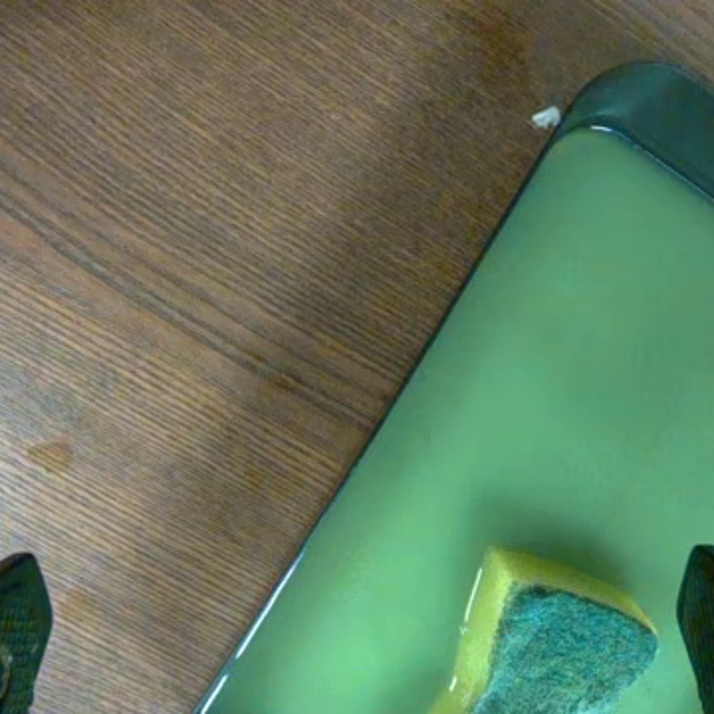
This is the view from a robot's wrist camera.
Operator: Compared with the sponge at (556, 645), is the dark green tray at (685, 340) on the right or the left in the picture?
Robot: right
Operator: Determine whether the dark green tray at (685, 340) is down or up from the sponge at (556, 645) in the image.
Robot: up
